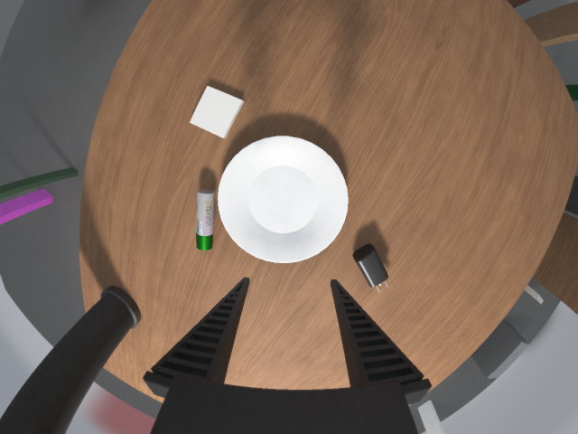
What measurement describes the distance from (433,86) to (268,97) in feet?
0.668

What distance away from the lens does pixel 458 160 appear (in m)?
0.231

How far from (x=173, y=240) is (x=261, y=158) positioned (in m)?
0.163

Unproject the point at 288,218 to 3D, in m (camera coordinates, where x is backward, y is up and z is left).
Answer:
(-0.256, -0.002, 0.001)

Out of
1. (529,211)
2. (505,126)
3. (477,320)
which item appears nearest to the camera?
(505,126)

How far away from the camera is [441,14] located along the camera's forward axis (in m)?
0.167

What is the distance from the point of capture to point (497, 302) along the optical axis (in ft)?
1.001

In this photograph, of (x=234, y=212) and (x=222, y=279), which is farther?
(x=222, y=279)

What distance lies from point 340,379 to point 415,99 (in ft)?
1.594

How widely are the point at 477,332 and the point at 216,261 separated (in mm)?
554

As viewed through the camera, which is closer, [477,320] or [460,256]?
[460,256]

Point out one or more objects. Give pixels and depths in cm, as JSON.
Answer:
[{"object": "battery", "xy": [205, 219], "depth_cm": 24.3}, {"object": "charger", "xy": [370, 265], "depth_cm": 24.8}, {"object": "plate", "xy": [283, 199], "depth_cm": 25.0}, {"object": "tile", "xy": [216, 111], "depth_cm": 21.8}]

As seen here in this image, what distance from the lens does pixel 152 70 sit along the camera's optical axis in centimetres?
20.6

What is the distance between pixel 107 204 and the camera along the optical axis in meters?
0.262

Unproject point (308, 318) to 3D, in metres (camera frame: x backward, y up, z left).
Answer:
(-0.306, -0.149, -0.028)

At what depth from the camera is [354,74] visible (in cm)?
20.8

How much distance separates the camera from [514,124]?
0.671 ft

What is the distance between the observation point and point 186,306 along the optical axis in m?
0.308
